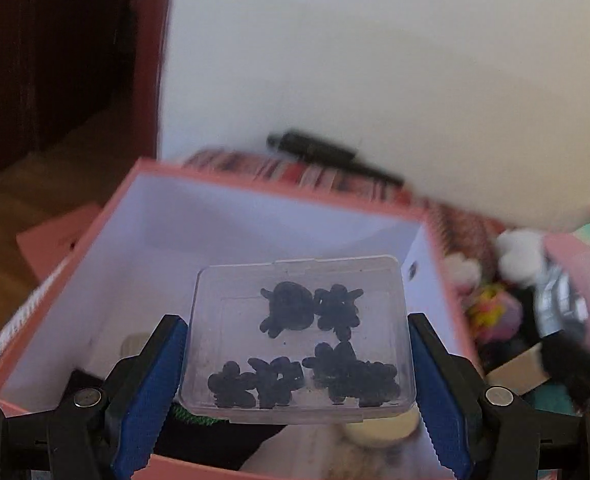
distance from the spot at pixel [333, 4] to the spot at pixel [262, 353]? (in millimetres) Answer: 708 millimetres
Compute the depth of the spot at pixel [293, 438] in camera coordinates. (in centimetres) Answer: 29.9 centimetres
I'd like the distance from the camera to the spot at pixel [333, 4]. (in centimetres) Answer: 61.8 centimetres
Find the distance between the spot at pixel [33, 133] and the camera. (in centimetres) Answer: 130.2 centimetres
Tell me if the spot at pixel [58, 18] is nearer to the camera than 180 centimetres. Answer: Yes
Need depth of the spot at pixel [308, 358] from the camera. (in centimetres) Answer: 9.3 centimetres
